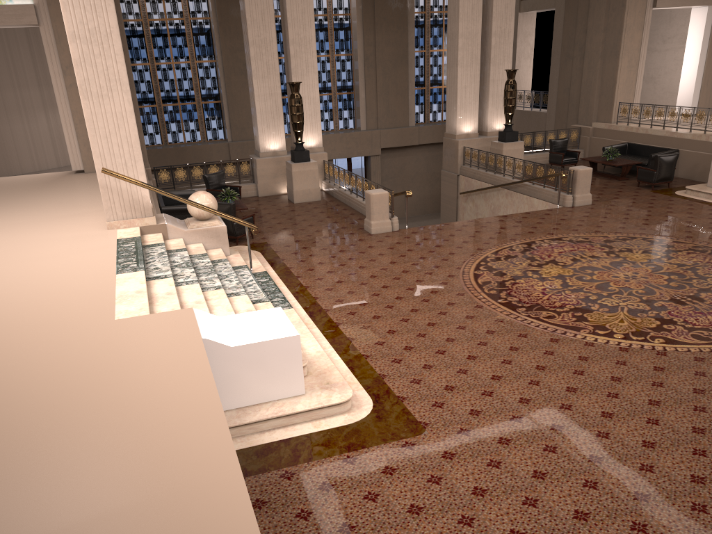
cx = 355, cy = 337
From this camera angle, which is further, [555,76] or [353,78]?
[353,78]

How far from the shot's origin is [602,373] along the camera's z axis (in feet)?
21.9

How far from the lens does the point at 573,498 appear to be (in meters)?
4.84

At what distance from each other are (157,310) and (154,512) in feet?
12.0

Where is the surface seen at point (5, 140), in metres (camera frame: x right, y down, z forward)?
(-11.71, -6.58, 20.45)

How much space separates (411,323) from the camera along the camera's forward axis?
8.14 metres

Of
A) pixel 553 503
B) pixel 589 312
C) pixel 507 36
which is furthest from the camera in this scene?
pixel 507 36

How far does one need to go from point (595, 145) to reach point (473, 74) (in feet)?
15.2

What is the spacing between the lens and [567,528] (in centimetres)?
455

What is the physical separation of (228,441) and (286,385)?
209cm

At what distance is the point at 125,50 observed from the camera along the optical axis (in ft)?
46.9

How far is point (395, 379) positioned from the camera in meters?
6.75

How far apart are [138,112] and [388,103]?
1145 centimetres

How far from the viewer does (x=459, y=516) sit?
4.71m

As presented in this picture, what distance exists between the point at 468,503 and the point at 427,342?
3.02 meters

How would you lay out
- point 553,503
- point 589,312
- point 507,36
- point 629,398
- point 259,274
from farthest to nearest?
point 507,36 → point 259,274 → point 589,312 → point 629,398 → point 553,503

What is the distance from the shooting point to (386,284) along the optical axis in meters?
9.61

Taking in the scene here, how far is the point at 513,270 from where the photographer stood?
9970 mm

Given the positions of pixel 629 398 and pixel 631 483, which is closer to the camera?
pixel 631 483

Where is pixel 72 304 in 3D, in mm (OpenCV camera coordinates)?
(-3042, -348, 6576)

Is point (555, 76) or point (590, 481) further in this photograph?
point (555, 76)

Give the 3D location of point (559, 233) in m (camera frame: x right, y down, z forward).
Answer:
(3.91, -1.98, 11.77)

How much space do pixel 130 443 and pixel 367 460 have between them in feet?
6.96
